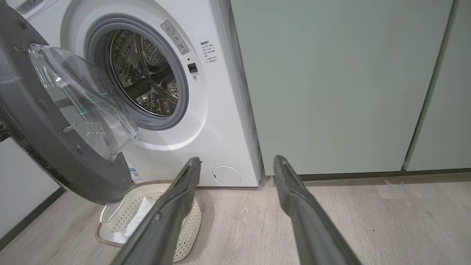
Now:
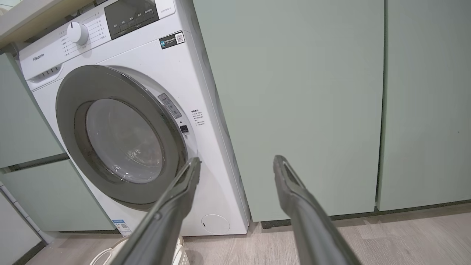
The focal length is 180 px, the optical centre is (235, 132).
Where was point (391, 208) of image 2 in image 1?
[420, 169]
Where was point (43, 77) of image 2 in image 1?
[30, 6]
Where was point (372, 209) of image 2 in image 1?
[398, 169]
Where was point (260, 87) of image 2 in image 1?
[289, 10]
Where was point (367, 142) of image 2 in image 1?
[413, 91]
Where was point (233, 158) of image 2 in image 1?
[248, 105]
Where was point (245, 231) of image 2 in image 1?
[256, 184]
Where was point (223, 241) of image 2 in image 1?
[233, 192]
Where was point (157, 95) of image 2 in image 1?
[160, 24]
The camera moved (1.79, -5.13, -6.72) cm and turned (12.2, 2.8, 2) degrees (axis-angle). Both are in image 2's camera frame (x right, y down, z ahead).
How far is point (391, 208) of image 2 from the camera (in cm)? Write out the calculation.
Same point in image 1: (420, 169)
Lens distortion: too large to triangulate
Estimated depth ≈ 57.2 cm
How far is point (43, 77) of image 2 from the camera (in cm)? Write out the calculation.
Same point in image 1: (30, 6)
Lens distortion: too large to triangulate
Estimated depth ≈ 55.8 cm
